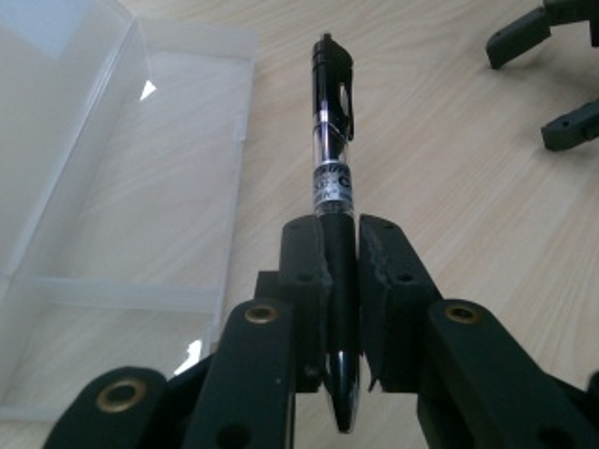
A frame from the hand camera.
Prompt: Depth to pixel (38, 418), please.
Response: 0.135 m.

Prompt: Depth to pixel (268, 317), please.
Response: 0.072 m.

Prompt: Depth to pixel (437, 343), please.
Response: 0.067 m.

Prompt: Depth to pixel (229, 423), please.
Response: 0.049 m.

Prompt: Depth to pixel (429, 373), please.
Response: 0.073 m.

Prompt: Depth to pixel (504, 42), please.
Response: 0.268 m.

